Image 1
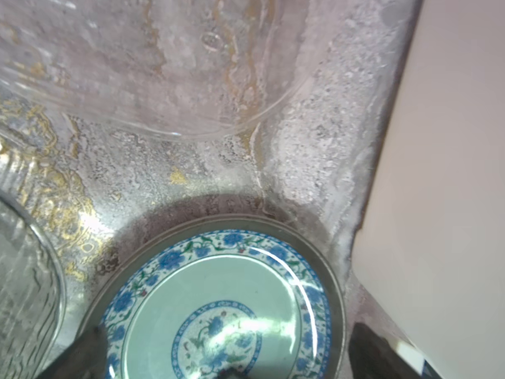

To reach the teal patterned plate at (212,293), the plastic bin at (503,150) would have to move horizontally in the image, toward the left.
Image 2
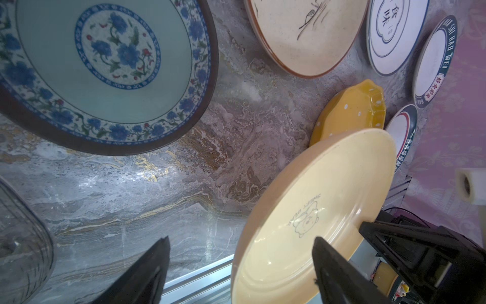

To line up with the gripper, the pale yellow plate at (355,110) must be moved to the left in this image.
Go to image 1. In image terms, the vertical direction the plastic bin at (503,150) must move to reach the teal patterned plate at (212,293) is down.
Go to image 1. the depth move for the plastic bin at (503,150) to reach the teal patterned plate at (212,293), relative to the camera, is farther
